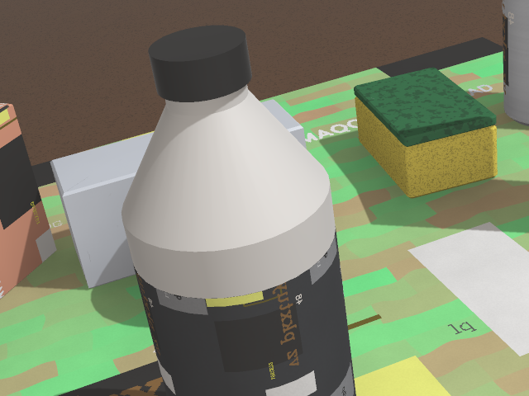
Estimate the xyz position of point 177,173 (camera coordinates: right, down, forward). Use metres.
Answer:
(-0.026, -0.007, 0.278)

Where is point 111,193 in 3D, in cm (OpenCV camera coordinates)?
(-7.8, -0.2, 46.7)

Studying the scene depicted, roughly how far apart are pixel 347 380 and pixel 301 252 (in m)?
0.07

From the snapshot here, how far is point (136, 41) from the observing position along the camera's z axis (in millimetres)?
3133

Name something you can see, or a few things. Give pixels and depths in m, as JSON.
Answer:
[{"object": "sponge", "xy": [426, 132], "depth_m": 0.504}]

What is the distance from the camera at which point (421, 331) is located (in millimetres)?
419

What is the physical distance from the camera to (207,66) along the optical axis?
26.6 centimetres

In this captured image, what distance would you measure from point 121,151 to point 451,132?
7.12 inches

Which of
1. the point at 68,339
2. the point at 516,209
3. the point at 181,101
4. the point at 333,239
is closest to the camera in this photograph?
the point at 181,101

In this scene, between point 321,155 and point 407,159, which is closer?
point 407,159

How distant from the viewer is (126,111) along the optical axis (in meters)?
2.61

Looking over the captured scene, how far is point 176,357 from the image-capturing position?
30.4cm

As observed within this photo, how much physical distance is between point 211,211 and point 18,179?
0.25 meters

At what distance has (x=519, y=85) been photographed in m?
0.57

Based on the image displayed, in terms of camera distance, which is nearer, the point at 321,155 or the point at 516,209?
the point at 516,209

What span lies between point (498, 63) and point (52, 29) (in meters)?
2.93

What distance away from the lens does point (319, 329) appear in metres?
0.30

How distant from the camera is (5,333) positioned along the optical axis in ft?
1.52
